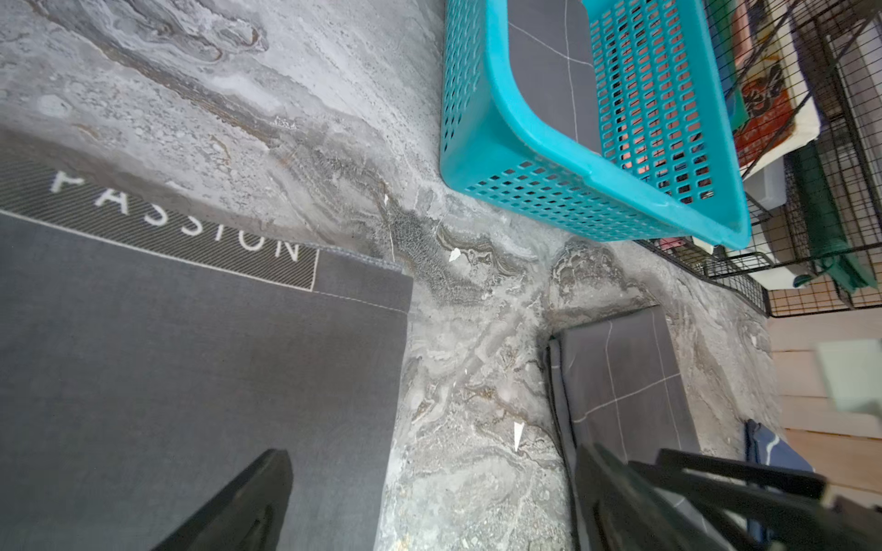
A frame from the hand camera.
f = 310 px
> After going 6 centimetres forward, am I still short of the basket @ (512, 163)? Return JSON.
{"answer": true}
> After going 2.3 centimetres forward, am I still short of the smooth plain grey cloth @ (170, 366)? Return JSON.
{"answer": true}
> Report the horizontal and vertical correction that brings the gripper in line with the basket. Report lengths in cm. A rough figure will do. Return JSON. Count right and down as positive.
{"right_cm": 4, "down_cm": -6}
